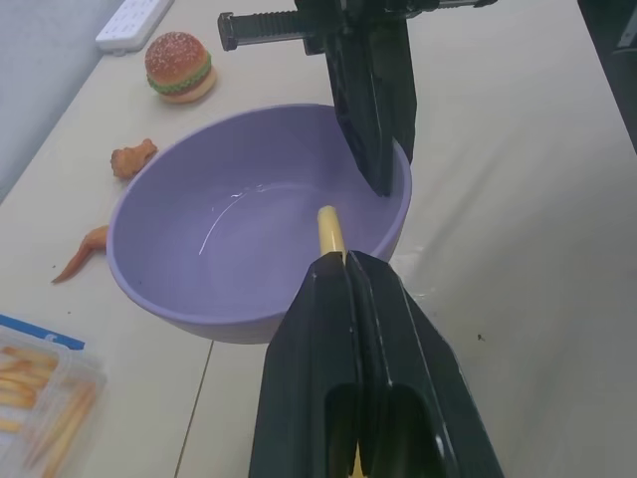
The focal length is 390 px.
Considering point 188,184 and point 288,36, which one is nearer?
point 288,36

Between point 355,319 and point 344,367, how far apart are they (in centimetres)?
1.1

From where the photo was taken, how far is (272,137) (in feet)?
0.673

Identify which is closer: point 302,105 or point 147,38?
point 302,105

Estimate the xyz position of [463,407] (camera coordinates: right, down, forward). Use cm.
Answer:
(2.1, 2.4, 5.6)

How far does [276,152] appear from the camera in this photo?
20.9cm

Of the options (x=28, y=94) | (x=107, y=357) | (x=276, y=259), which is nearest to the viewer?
(x=276, y=259)

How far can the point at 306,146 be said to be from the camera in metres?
0.203

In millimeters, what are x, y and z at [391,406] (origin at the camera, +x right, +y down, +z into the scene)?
(11, 25, 58)

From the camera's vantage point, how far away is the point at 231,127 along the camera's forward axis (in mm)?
203

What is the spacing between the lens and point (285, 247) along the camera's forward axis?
0.636 feet

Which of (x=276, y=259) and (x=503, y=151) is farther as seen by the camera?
(x=503, y=151)

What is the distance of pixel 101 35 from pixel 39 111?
17.5 centimetres

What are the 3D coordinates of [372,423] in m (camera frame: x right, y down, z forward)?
(0.009, 0.029, 0.061)

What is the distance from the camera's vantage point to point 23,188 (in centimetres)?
50.8

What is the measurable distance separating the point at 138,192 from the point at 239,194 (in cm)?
5.3

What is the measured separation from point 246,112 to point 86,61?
0.629 metres

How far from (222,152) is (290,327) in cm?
15.8

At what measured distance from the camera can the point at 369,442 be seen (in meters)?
0.064

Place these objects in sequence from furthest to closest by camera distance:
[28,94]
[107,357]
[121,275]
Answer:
1. [28,94]
2. [107,357]
3. [121,275]

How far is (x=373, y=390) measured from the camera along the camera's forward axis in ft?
0.196

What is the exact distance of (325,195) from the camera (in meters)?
0.201

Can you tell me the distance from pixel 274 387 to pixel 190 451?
0.263m
